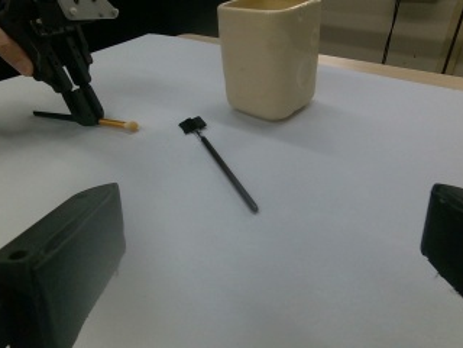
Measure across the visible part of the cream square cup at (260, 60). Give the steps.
True span ~ 9.7 cm
Edge pixels: (223, 60), (317, 60)
Apparent span = 317 - 223 = 94 px
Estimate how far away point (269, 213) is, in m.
0.232
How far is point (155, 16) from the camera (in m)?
1.178
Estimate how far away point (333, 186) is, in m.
0.251
